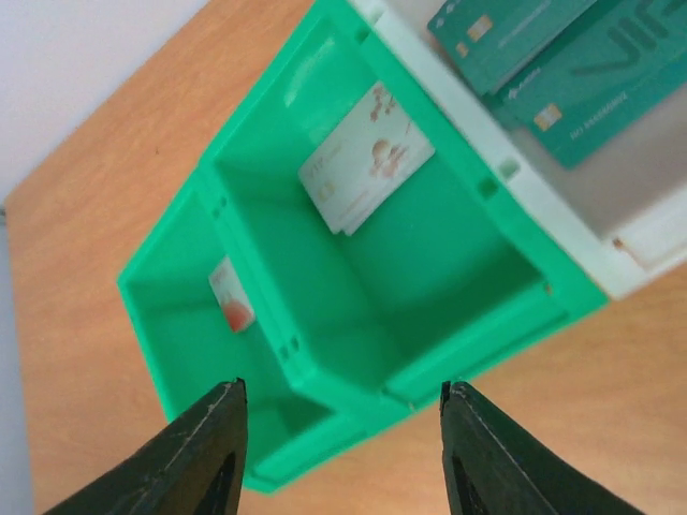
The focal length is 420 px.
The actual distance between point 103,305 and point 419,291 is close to 39 centimeters.
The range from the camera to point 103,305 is 47 centimeters.
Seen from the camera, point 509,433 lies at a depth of 7 centimeters.
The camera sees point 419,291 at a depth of 25 centimeters.
